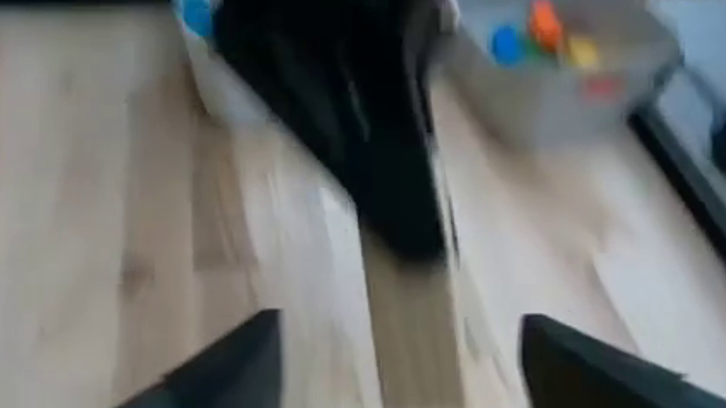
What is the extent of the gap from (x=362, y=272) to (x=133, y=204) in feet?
0.525

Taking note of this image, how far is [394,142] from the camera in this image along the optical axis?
0.147 m

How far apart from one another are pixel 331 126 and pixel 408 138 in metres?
0.021

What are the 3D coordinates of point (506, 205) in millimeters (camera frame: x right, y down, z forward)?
(104, 2, 406)

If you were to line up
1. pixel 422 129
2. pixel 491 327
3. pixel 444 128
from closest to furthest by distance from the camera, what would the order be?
pixel 422 129
pixel 491 327
pixel 444 128

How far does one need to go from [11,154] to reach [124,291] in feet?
0.482

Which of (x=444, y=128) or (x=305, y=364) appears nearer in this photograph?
(x=305, y=364)

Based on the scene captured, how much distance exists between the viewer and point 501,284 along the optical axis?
1.186 feet

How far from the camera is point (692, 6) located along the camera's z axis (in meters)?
2.428

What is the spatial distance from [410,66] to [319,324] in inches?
8.50

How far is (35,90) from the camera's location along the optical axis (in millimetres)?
429

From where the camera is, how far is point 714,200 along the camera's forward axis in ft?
1.362

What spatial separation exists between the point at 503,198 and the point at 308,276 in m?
0.157

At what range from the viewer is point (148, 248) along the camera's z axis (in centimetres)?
34.9

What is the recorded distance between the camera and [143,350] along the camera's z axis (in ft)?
1.004

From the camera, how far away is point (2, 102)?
41.7 centimetres

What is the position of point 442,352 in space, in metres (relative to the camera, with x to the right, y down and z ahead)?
(0.021, 0.039, 0.146)

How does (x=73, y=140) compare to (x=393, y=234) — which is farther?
(x=73, y=140)

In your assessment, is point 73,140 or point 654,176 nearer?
point 73,140

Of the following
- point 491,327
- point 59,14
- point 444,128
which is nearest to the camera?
point 491,327

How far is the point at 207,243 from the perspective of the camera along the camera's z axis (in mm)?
357

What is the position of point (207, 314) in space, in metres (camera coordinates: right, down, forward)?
(-0.092, 0.065, 0.325)

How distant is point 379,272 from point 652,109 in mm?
412
